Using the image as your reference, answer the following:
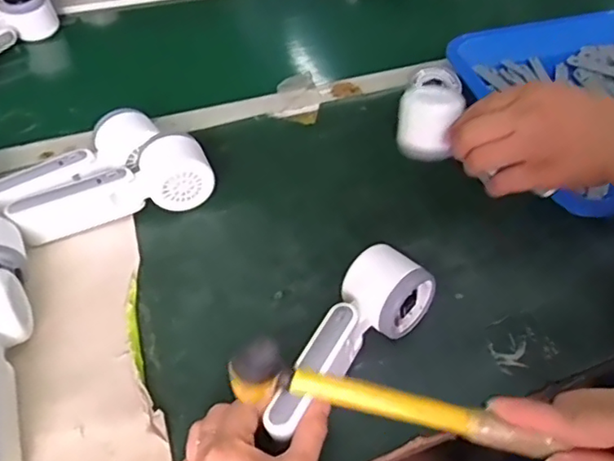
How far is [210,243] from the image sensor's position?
1.802 feet

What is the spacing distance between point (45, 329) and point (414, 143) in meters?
0.339

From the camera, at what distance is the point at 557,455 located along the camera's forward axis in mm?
293

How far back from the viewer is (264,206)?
0.576 m

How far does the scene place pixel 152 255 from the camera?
0.545 m

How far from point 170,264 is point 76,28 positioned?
55.9cm

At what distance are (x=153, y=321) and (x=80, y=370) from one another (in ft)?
0.201

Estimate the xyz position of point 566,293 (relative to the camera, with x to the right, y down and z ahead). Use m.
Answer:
(0.219, 0.054, 0.465)

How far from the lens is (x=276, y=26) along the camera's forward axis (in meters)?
1.155

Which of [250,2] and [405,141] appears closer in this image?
[405,141]

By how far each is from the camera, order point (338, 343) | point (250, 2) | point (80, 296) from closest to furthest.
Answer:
point (338, 343) → point (80, 296) → point (250, 2)

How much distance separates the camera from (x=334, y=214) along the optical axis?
56.1 cm

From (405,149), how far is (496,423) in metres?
0.299

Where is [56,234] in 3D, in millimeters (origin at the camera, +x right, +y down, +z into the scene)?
(-214, 3, 556)

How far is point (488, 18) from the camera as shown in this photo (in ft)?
3.651

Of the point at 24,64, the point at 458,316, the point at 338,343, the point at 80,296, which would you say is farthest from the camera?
the point at 24,64

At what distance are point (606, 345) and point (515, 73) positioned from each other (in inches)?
14.78

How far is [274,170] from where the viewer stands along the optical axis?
0.607m

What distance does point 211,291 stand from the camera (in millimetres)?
515

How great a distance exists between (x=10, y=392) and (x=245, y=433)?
184mm

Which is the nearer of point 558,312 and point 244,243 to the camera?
point 558,312

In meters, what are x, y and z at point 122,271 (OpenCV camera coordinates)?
(-0.152, 0.034, 0.529)

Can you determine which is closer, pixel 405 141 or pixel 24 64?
pixel 405 141
